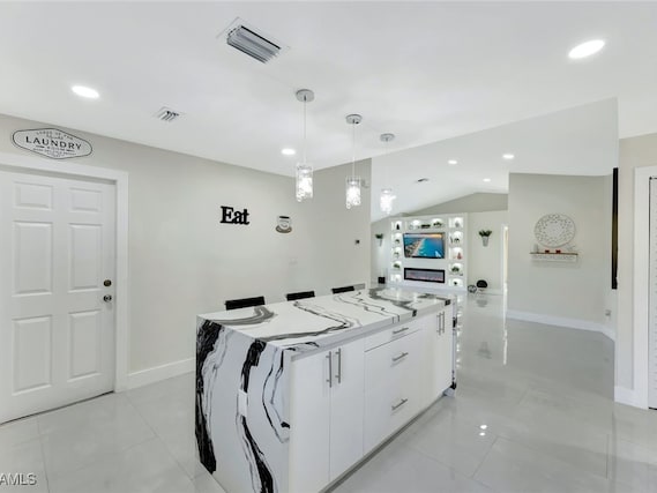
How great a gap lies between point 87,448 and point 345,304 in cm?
211

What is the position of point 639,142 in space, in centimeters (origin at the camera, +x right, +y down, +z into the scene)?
(278, -93, 277)

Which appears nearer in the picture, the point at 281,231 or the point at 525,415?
the point at 525,415

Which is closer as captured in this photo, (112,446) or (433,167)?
(112,446)

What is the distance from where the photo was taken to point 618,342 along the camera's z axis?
2891 millimetres

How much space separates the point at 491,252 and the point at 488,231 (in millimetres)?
674

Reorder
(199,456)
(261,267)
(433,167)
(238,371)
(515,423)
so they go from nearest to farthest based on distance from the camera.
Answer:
(238,371), (199,456), (515,423), (261,267), (433,167)

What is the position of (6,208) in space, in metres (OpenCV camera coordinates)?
(-2.59, -0.31, 2.44)

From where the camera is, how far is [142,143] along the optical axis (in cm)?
310

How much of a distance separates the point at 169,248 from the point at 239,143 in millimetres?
1375

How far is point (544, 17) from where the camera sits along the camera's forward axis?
1.41 meters

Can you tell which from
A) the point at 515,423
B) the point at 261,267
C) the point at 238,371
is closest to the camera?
the point at 238,371

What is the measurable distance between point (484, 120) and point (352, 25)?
5.22ft

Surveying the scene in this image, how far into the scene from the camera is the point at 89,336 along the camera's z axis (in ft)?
9.38

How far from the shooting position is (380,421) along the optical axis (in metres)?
2.01

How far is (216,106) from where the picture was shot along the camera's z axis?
7.56ft

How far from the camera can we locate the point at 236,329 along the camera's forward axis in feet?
5.70

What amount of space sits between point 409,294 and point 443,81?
1.93 meters

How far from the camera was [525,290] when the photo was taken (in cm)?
612

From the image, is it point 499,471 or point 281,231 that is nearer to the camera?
point 499,471

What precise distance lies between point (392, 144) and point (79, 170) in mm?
2965

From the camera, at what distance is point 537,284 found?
600cm

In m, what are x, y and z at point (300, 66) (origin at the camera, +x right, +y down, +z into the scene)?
(-0.16, -1.05, 1.79)
